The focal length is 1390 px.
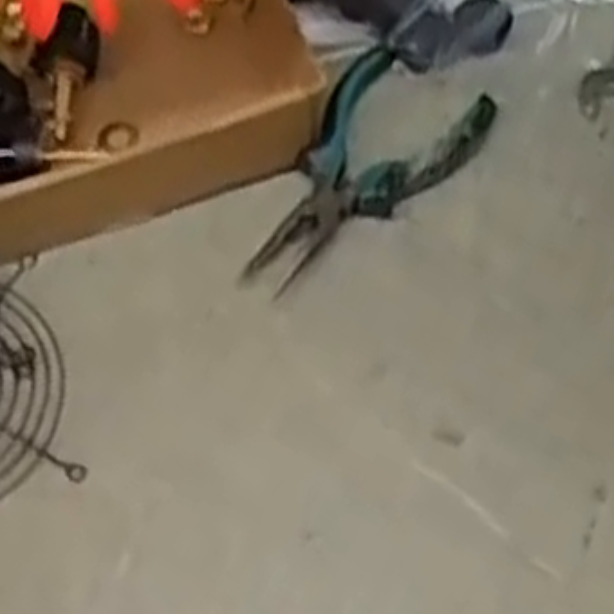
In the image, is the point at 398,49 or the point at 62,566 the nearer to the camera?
the point at 62,566

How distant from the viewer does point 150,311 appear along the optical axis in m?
0.646

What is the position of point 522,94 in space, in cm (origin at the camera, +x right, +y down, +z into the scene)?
(11.1, -10.9, 70.7)

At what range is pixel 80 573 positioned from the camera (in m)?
0.585

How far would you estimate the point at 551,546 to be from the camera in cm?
58.4

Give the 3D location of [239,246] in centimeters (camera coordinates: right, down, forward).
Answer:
(-3.2, -2.9, 66.1)

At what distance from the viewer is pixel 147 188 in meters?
0.668

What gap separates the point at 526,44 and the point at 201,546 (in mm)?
317

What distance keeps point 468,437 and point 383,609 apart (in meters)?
0.087

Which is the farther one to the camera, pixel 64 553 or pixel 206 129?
pixel 206 129

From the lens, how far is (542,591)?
57.4cm

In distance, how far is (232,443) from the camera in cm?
61.0

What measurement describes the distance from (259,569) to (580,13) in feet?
1.114

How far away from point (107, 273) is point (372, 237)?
0.126m

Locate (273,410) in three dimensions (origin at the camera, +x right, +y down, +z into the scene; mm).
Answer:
(-15, 46, 616)

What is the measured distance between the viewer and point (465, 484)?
0.602 meters

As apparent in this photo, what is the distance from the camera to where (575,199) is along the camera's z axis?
0.673 m

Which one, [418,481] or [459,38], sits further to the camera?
[459,38]

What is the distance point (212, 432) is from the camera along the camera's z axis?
612 millimetres

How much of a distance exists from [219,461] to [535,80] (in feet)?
0.857

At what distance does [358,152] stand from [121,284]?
141 mm
